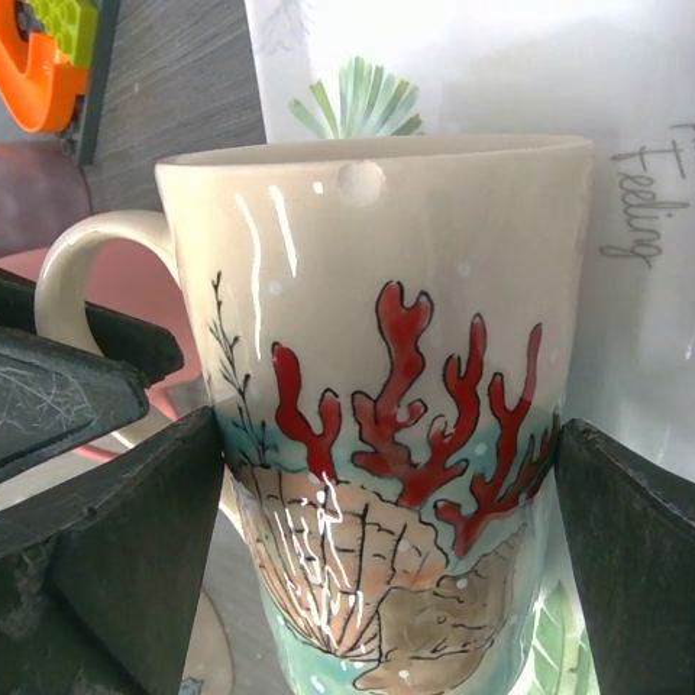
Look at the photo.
Q: whats the distance gripper tips -> the mug at (369, 257)
No need to be exact. Spell it out.
A: Six centimetres.
